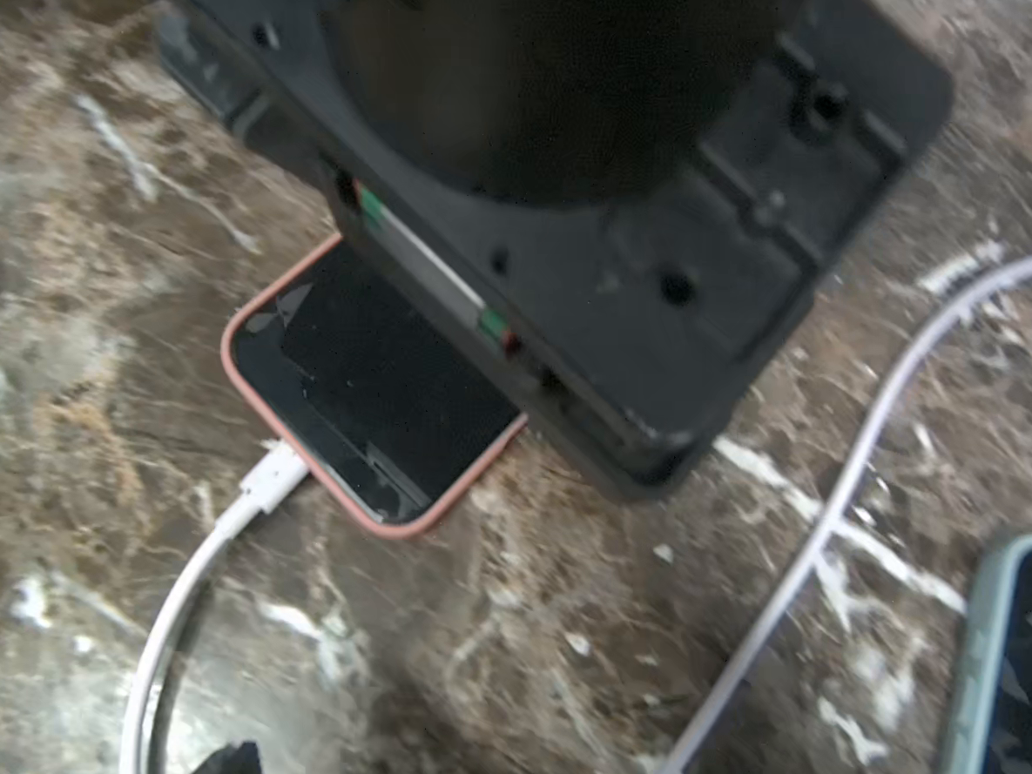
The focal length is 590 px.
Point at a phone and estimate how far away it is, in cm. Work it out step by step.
Pixel: (394, 419)
Edge pixels: (263, 292), (464, 490)
Size in pixels = √((464 - 263)² + (490 - 292)²) = 282 px
Physical size ≈ 7.7 cm
Distance = focal length × physical size / size in pixels = 590 × 7.7 / 282 = 16.1 cm
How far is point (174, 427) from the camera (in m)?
0.16
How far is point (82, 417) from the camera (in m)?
0.16
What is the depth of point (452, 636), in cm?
14.9
